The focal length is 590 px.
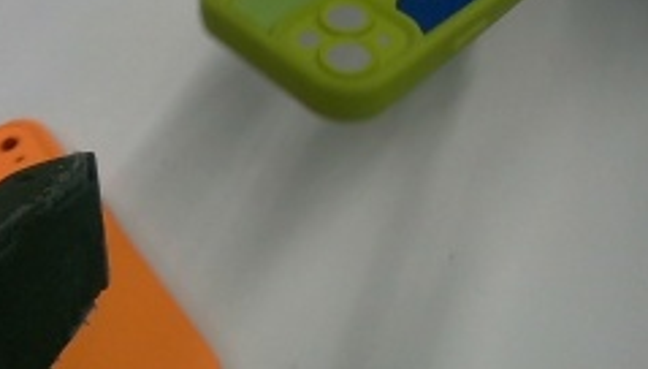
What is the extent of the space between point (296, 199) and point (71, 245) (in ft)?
0.557

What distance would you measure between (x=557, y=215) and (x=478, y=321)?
0.198 feet

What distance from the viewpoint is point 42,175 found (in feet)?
0.268

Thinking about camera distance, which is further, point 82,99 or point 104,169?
point 82,99

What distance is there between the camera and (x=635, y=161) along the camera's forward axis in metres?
0.261

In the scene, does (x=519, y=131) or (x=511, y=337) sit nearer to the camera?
(x=511, y=337)

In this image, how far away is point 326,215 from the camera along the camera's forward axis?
0.244 meters

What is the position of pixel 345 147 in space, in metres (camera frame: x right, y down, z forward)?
(0.010, -0.017, 0.264)

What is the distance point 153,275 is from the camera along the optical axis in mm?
217

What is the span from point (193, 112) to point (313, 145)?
5.9cm

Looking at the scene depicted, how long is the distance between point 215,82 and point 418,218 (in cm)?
11.8

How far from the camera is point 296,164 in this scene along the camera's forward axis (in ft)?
0.848

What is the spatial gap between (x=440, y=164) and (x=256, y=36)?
0.115 metres

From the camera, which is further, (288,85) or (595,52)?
(595,52)

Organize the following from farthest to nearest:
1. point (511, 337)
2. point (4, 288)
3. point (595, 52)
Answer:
point (595, 52) > point (511, 337) > point (4, 288)

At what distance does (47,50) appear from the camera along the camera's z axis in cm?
29.5

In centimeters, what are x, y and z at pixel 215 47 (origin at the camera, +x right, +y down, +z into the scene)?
(-5.5, -7.0, 29.7)

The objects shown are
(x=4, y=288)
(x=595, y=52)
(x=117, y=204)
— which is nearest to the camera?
(x=4, y=288)

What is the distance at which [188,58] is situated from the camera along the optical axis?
0.292 m

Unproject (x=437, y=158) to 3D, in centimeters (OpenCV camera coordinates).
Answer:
(5.1, -1.2, 26.1)

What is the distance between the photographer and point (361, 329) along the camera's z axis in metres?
0.219

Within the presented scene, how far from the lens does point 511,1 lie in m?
0.197

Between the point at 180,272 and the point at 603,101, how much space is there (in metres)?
0.210
